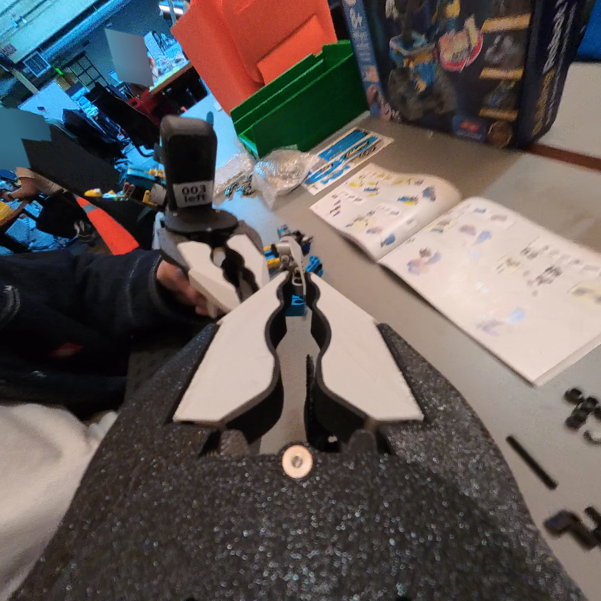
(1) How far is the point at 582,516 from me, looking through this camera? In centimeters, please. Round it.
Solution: about 15 cm
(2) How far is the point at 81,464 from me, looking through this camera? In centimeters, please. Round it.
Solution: about 30 cm
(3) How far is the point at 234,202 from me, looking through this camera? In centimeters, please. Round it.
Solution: about 57 cm
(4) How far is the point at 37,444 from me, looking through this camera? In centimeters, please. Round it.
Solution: about 29 cm
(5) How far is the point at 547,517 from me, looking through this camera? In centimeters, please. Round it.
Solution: about 15 cm
